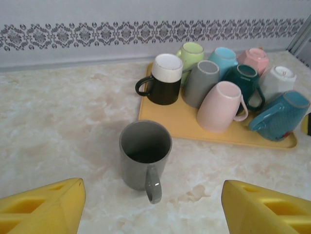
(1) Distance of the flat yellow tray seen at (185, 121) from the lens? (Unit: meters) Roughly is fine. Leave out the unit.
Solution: 0.46
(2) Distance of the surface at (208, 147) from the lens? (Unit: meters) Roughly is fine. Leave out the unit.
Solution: 0.43
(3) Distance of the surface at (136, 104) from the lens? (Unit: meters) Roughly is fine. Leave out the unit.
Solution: 0.49
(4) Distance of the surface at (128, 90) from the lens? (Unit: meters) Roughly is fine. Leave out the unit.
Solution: 0.52
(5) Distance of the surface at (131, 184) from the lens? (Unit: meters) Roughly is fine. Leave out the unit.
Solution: 0.34
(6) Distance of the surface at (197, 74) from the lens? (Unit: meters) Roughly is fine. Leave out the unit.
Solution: 0.44
